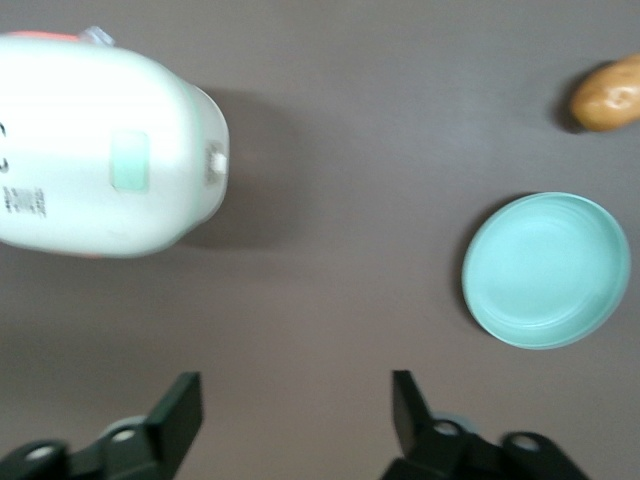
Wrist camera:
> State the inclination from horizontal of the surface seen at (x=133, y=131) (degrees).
8
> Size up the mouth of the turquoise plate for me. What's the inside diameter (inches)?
7.5
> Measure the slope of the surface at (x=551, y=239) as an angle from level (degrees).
1
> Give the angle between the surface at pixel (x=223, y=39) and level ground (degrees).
0
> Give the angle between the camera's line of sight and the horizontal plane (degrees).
78
